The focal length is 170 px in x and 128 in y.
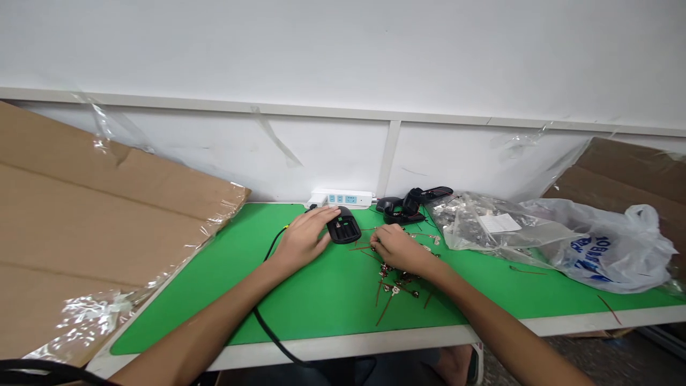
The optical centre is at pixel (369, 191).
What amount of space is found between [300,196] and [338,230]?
11.40 inches

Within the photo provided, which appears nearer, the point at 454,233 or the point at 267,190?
the point at 454,233

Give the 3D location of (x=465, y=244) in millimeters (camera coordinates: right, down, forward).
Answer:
(221, 163, 391)

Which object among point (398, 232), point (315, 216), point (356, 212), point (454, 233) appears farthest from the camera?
point (356, 212)

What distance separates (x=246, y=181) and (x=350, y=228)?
0.38 m

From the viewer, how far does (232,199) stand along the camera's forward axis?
1.309 ft

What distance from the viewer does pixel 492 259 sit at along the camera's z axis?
1.289ft

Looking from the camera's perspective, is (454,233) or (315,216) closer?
(315,216)

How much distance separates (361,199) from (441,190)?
0.795 ft

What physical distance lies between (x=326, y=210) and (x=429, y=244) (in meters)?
0.27

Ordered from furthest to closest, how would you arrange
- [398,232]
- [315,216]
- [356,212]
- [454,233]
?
[356,212], [454,233], [398,232], [315,216]

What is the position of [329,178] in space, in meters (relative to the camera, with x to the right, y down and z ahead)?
(-0.120, -0.053, 0.511)

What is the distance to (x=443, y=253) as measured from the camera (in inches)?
15.85

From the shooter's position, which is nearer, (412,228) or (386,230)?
(386,230)

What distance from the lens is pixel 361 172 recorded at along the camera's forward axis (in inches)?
19.69

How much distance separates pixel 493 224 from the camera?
1.417ft

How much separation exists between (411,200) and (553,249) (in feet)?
1.22

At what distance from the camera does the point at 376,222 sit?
0.48 meters

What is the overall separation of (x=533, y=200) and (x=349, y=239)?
63.5 centimetres

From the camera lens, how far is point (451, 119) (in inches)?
15.37

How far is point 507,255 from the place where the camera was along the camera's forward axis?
1.288 ft

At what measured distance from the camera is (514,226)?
0.43 m

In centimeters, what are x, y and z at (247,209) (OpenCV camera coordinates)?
(-34.6, 6.7, 47.8)
